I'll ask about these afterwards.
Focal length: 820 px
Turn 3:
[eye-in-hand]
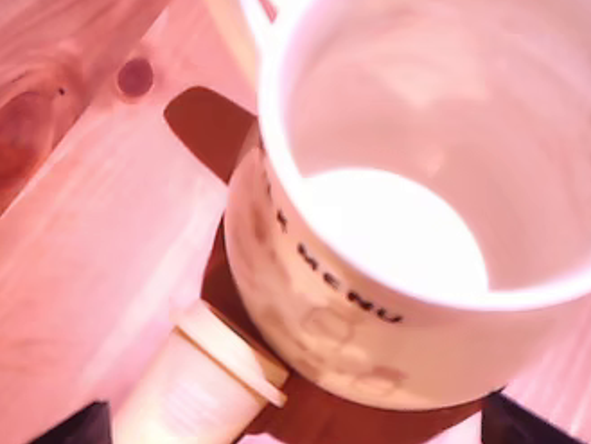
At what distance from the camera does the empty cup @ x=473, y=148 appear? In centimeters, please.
About 23.4 cm.
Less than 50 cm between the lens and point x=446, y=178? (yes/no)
Yes.
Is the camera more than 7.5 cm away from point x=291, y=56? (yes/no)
Yes.
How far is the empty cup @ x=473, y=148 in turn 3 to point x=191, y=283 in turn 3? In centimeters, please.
About 8.9 cm.
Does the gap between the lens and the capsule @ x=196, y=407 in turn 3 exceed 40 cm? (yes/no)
No.
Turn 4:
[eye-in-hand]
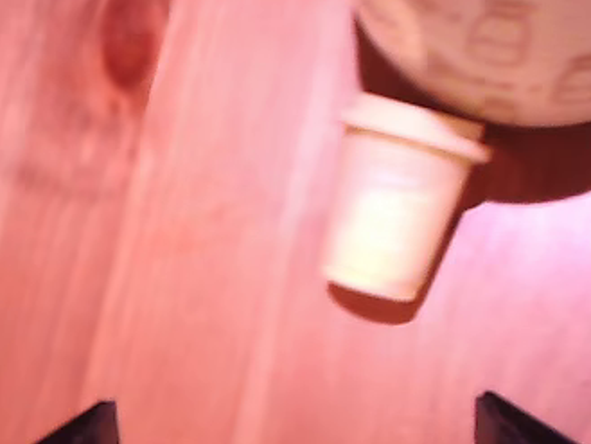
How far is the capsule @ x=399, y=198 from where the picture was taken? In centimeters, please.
About 18.4 cm.
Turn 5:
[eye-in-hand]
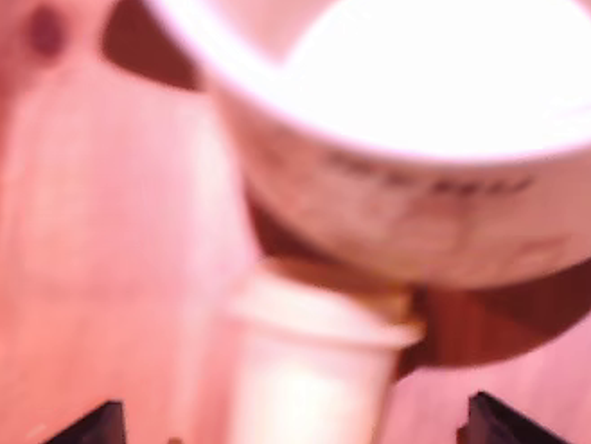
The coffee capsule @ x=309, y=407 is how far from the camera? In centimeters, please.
About 14.3 cm.
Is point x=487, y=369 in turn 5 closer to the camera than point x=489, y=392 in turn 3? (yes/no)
Yes.
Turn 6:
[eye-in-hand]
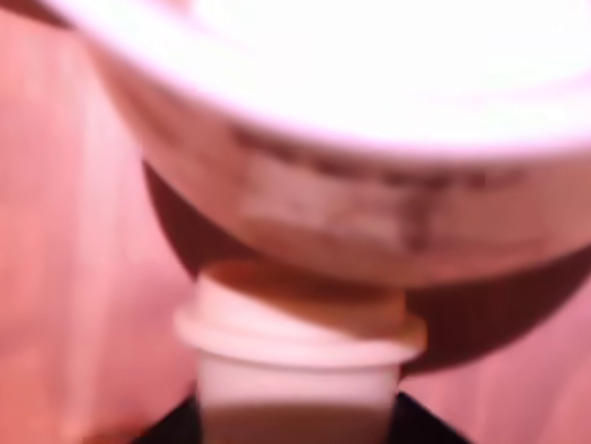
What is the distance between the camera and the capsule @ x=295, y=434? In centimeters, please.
About 10.8 cm.
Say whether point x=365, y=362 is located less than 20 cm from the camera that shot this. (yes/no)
Yes.
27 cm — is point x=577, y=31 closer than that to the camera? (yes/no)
Yes.
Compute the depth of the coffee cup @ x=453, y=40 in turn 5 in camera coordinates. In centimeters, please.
About 17.8 cm.
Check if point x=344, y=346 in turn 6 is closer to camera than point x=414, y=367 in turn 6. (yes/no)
Yes.
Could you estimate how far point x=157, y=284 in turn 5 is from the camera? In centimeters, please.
About 18.1 cm.
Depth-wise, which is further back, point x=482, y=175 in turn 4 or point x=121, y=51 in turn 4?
Point x=121, y=51 in turn 4.
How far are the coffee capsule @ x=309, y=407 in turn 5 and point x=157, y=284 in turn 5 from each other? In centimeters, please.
About 5.4 cm.
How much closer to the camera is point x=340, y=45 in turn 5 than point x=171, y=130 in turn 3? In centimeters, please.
7.1 cm.
